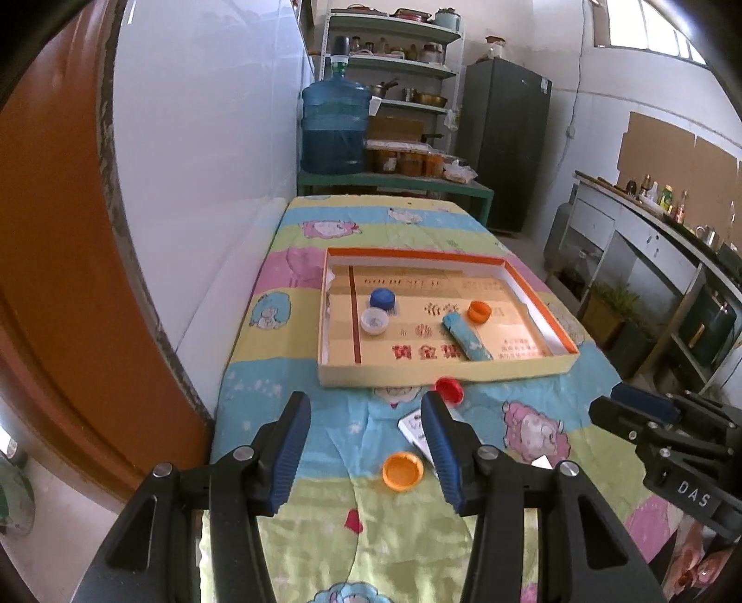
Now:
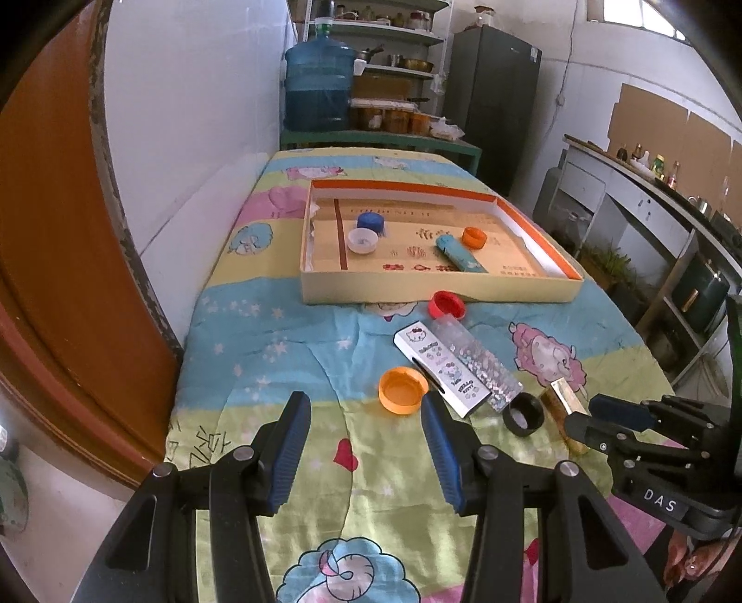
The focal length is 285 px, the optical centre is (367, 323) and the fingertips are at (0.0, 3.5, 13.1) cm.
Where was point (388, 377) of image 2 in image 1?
[391, 460]
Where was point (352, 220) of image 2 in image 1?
[365, 294]
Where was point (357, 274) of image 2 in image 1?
[369, 366]
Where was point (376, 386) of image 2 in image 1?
[380, 466]
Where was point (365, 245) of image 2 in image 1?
[376, 326]
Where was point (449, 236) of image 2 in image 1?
[455, 313]
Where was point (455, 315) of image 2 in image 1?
[453, 401]
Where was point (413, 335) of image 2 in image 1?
[415, 422]
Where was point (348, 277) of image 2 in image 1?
[360, 370]
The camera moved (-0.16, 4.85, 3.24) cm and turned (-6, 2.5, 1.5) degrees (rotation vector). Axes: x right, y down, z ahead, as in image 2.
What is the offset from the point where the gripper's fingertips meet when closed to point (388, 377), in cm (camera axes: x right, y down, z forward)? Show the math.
Match in image 1: (391, 460)
Lens distortion: too large to triangulate
Estimated depth ≈ 17.5 cm
Right of the camera = (x − centre x) × depth / focal length = (388 − 367) × 17.5 / 285 = 1.3 cm
Down from the camera = (y − centre y) × depth / focal length = (377 − 323) × 17.5 / 285 = 3.3 cm
Offset = (right, down, depth) − fingertips = (1.3, 3.3, 17.5) − (0.0, 3.5, 13.1) = (1.3, -0.2, 4.4) cm
Would closing now pinch that exact spot? no
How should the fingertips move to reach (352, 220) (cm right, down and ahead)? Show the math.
Match in image 1: (365, 294)
Lens distortion: too large to triangulate
Estimated depth ≈ 32.3 cm
Right of the camera ≈ -1.8 cm
Down from the camera ≈ -12.3 cm
Offset = (right, down, depth) − fingertips = (-1.8, -12.3, 32.3) − (0.0, 3.5, 13.1) = (-1.8, -15.8, 19.2) cm
Would closing now pinch that exact spot? no
